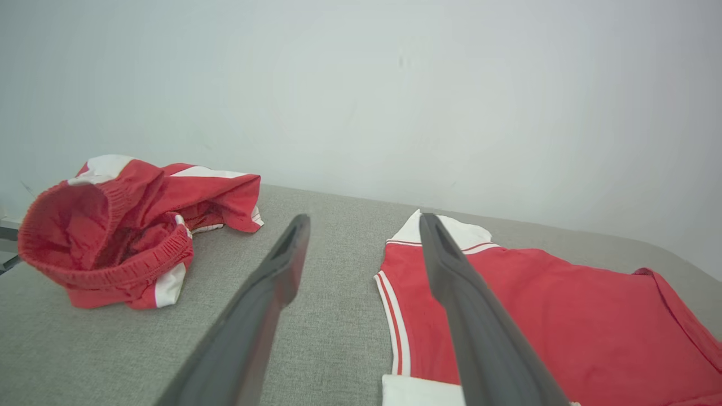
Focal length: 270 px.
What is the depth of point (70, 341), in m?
0.189
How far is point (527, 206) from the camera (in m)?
0.684
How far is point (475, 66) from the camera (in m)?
0.546
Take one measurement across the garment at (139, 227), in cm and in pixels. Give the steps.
Physical span ≈ 12.7 cm
Edges: (138, 308), (141, 161)
Span in the image = √((141 - 138)² + (308 - 161)²) = 147 px
